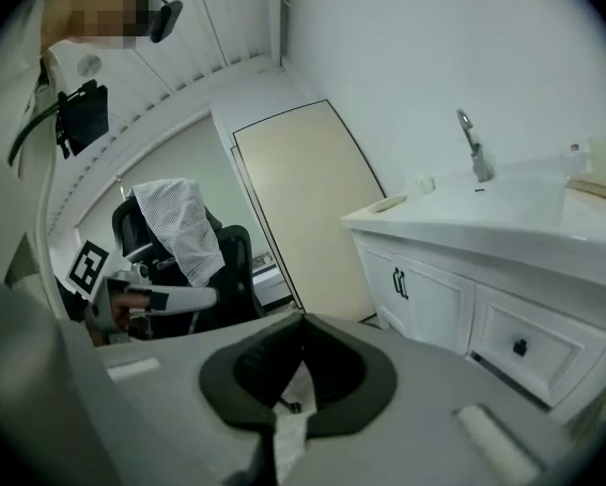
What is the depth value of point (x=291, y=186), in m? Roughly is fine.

Maybe 1.10m.

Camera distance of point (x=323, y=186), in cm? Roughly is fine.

Looks like 110cm.

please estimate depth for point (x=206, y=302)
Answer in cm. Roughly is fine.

It's 16cm away.

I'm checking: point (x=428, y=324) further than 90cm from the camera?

no

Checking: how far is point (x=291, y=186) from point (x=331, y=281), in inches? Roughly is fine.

I get 28in.

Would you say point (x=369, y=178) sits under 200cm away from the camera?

yes

